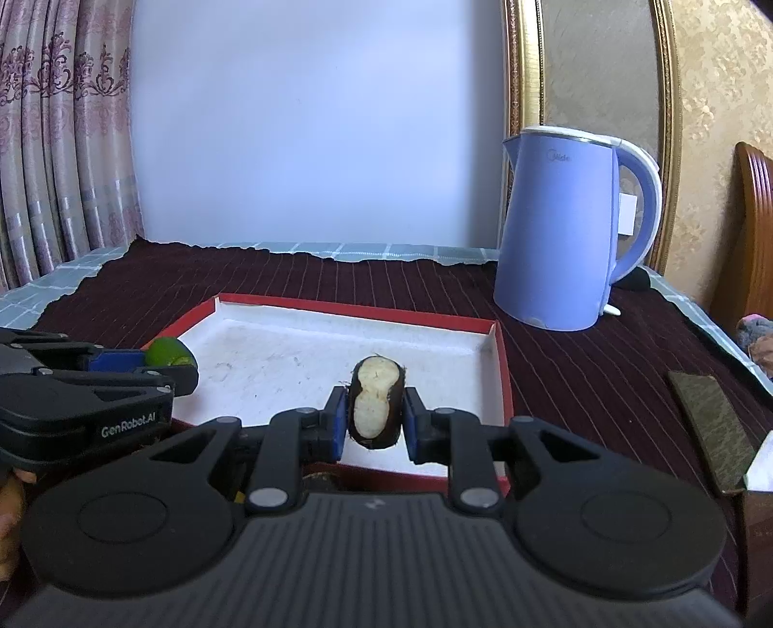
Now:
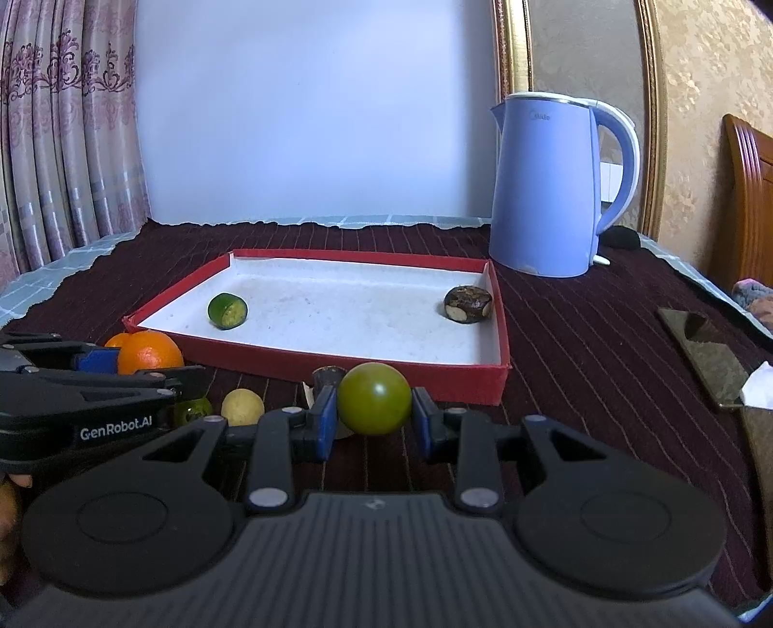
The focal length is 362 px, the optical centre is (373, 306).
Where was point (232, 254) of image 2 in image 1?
[218, 298]
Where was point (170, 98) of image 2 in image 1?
[165, 106]
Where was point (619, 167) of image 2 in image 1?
[631, 198]
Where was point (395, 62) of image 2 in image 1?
[399, 78]
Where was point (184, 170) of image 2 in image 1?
[177, 183]
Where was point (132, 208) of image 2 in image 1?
[124, 218]
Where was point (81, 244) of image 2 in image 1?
[70, 257]
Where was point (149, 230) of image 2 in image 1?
[137, 249]
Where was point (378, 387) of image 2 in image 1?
hidden
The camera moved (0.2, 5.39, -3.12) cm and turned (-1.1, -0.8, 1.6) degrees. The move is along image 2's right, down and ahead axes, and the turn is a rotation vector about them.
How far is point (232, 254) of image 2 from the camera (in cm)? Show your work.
Same point in image 1: (218, 298)
Lens distortion: too large to triangulate
Estimated depth ≈ 43.5 cm
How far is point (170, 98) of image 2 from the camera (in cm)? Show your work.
Same point in image 1: (165, 106)
Lens distortion: too large to triangulate
Estimated depth ≈ 94.6 cm
